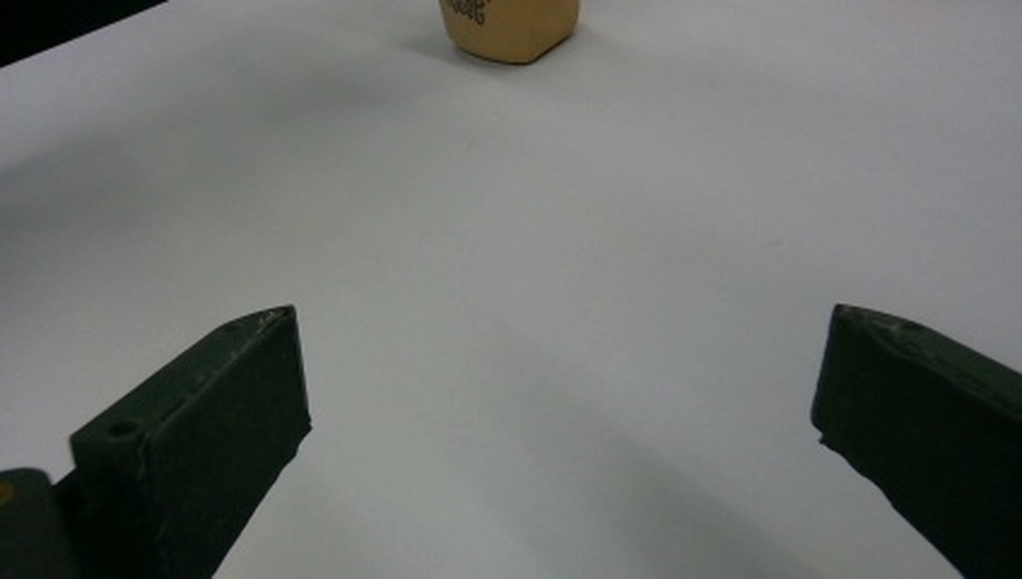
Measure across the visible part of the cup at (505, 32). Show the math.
Actual size ≈ 7.5 cm
Edge pixels: (447, 32), (572, 32)
Size in pixels = 572 - 447 = 125 px
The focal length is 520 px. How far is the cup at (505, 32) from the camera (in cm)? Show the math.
Depth = focal length × actual size / size in pixels = 520 × 7.5 / 125 = 31.2 cm
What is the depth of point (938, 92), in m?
0.23
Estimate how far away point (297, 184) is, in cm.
26.4
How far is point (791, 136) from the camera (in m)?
0.23
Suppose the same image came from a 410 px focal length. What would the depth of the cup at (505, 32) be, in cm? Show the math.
Depth = focal length × actual size / size in pixels = 410 × 7.5 / 125 = 24.6 cm
